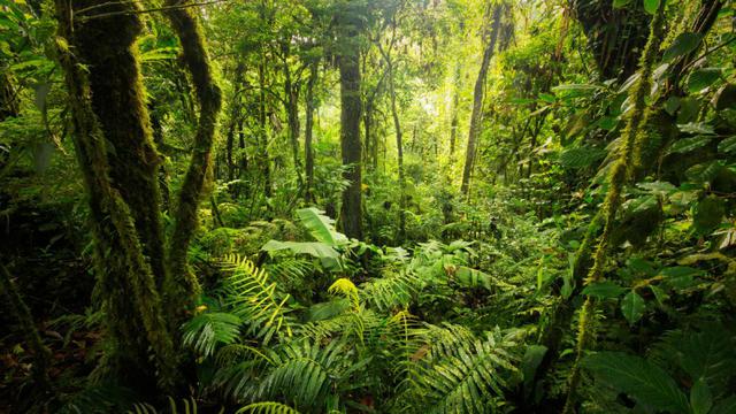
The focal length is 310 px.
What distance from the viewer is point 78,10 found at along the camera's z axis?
1.53m

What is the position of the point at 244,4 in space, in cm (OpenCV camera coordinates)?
(-166, -272, 409)

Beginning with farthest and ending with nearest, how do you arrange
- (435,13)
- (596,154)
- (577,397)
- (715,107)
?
(435,13) → (577,397) → (596,154) → (715,107)

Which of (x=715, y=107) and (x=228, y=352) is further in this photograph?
(x=228, y=352)

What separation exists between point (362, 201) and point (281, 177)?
5.19 feet

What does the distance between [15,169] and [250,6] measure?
3190 millimetres

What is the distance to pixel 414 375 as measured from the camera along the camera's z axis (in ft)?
6.58

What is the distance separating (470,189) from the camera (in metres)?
6.41

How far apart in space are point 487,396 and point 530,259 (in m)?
1.51

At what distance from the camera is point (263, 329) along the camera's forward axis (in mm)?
2135

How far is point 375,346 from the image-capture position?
2.31 m

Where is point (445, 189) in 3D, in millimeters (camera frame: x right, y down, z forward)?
(1577, -362, 6211)

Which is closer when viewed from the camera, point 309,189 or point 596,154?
point 596,154

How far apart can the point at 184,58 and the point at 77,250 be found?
246cm

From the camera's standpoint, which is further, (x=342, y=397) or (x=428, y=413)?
(x=342, y=397)

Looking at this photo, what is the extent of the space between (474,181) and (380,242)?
2892 millimetres

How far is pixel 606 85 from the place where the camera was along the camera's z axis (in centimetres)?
122

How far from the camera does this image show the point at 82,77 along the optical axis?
58.8 inches

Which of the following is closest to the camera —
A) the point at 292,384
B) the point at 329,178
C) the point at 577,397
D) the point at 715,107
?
the point at 715,107

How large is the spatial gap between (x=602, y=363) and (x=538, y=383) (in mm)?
892

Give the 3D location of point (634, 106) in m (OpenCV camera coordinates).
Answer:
(0.90, -0.34, 1.03)

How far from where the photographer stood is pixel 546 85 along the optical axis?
4.10 metres

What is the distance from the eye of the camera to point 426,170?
32.6 feet
